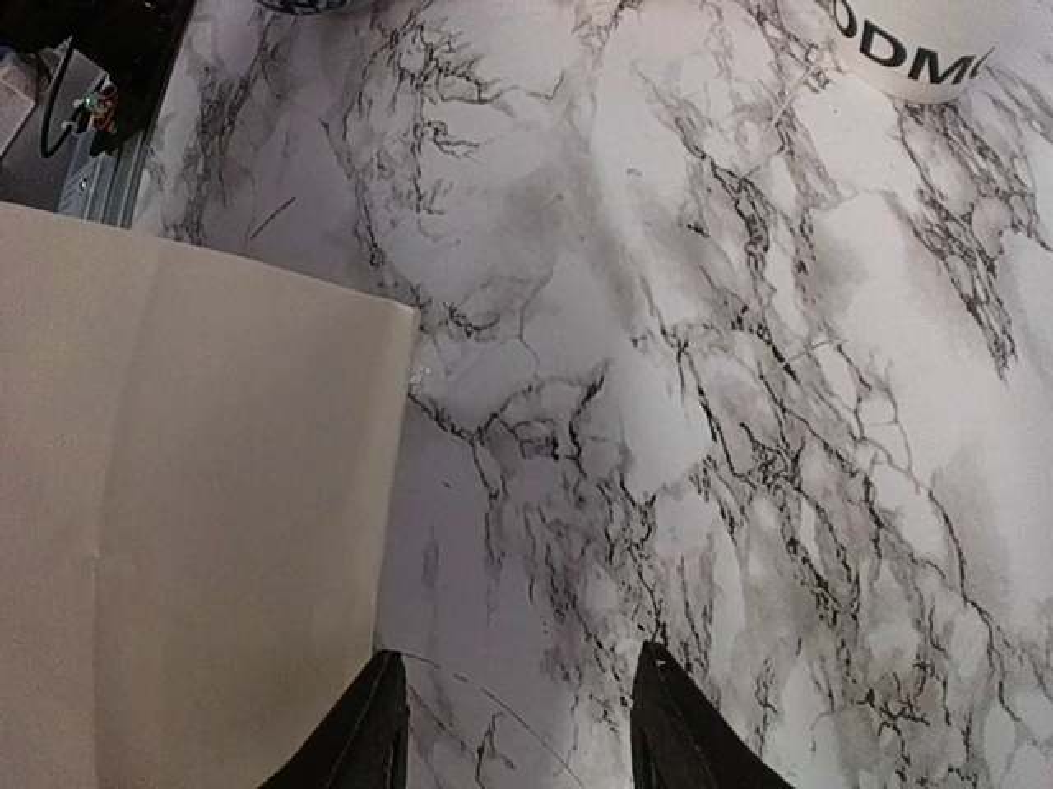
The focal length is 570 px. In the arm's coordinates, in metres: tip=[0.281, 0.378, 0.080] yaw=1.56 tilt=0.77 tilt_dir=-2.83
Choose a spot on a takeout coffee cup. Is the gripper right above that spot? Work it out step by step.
Takeout coffee cup: at (918, 50)
Going straight down, the gripper lands at: (585, 625)
Offset right in the picture ≈ 0.132 m
Offset up in the picture ≈ 0.168 m
Picture right, in the arm's axes = (cos(yaw), sin(yaw)) = (cos(1.56), sin(1.56)) = (0.011, 1.000)
Picture up, in the arm's axes = (-sin(yaw), cos(yaw)) = (-1.000, 0.011)
Move = offset right × picture right + offset up × picture up = 0.132 × (0.011, 1.000) + 0.168 × (-1.000, 0.011) = (-0.167, 0.134) m
Goal = tip + move = (0.281, 0.378) + (-0.167, 0.134) = (0.114, 0.512) m
Length of the move = √((-0.167)² + 0.134²) = 0.214 m
Lined up (within 0.02 m)? 0.214 ≥ 0.02, so no
